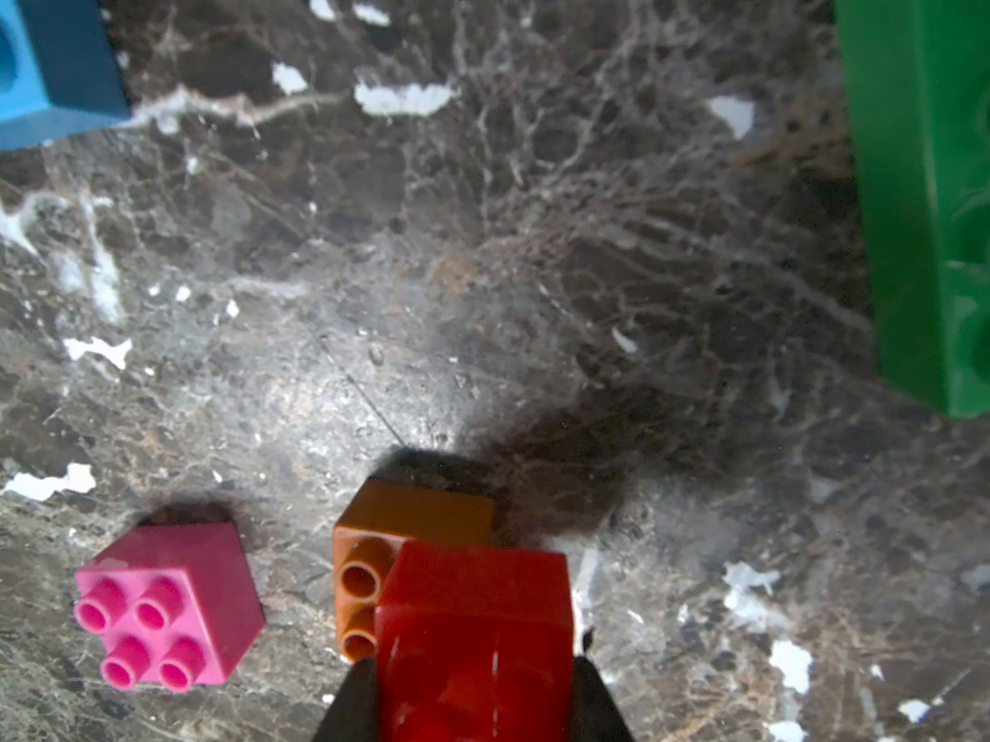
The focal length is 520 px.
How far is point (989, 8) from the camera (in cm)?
6.3
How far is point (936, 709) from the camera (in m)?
0.117
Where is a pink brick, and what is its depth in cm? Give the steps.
Position in the image: (171, 603)
Edges: (141, 526), (192, 685)
Size in the image = √((192 - 141)² + (685 - 526)²) = 167 px
Real size ≈ 4.0 cm
Depth = focal length · real size / size in the image = 520 · 4.0 / 167 = 12.5 cm
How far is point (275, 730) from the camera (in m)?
0.158
